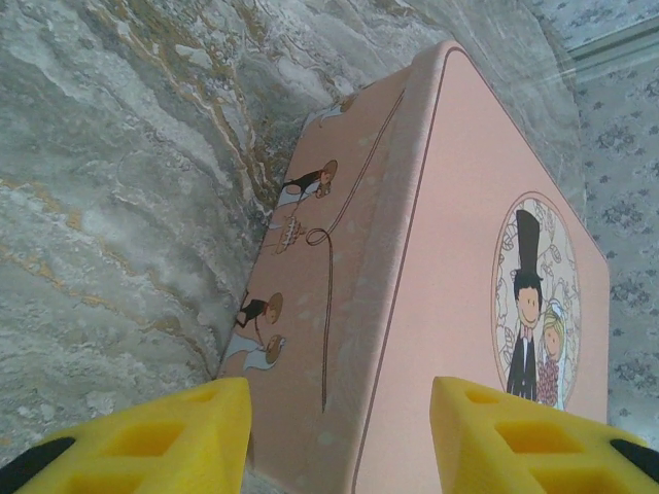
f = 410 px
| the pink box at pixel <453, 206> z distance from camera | 148 mm |
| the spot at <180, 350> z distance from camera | 161 mm |
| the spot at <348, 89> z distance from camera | 241 mm |
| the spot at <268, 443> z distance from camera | 128 mm |
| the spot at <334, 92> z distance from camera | 232 mm |
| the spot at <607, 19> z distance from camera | 550 mm |
